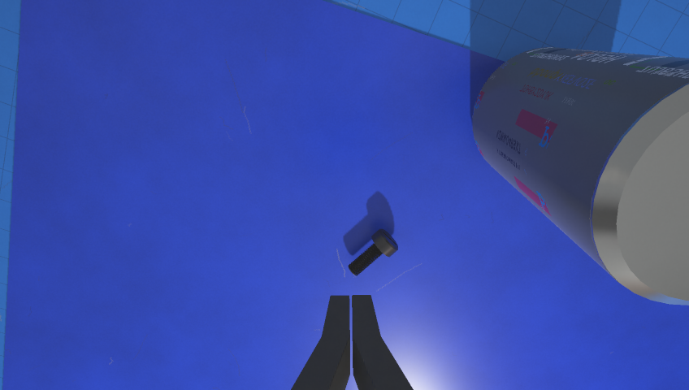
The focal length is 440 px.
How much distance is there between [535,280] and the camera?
0.849 ft

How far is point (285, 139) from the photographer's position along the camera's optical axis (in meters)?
0.228

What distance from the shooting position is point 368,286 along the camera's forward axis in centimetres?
26.0

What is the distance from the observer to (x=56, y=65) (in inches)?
8.46

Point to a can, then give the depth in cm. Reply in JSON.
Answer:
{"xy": [599, 156], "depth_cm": 11.4}

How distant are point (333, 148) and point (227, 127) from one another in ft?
0.181

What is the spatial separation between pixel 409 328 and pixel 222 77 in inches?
7.09

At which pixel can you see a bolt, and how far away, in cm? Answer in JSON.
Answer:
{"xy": [374, 251], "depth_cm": 23.9}

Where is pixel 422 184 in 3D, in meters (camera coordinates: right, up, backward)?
(0.042, 0.006, -0.237)

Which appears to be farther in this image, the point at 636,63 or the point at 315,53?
the point at 315,53

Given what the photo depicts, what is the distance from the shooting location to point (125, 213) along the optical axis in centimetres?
24.3

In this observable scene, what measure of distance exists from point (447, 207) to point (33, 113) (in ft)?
0.722

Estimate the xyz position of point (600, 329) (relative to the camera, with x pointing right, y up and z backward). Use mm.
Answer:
(157, -83, -271)

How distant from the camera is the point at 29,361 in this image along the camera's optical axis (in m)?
0.278

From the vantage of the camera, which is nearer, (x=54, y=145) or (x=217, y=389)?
(x=54, y=145)

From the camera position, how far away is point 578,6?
0.681ft

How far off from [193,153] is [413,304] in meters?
0.152

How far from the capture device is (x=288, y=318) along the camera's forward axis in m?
0.267
